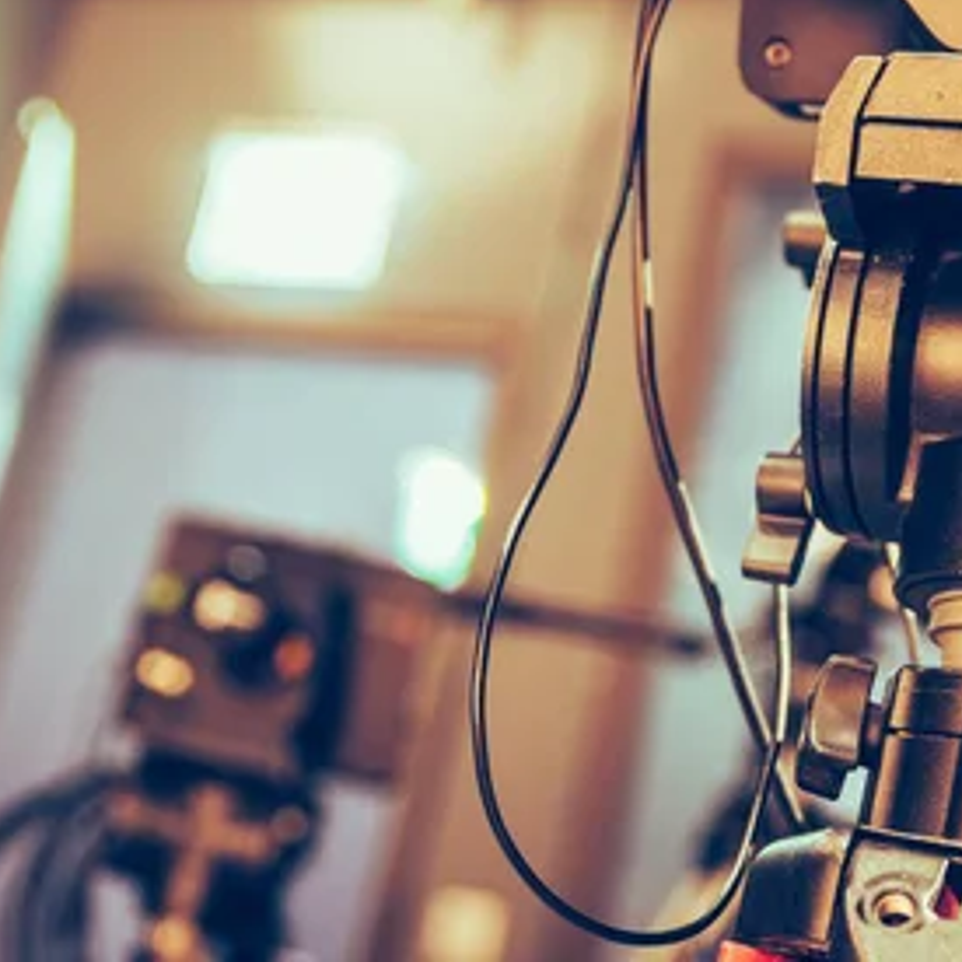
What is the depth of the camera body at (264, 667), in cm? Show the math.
Endpoints: (130, 639), (416, 705)
Real size ≈ 29.1 cm
Size in the image = √((416 - 130)² + (705 - 639)²) = 294 px
Focal length ≈ 2020 px
Distance from the camera = focal length × real size / size in the image = 2020 × 29.1 / 294 = 199.9 cm
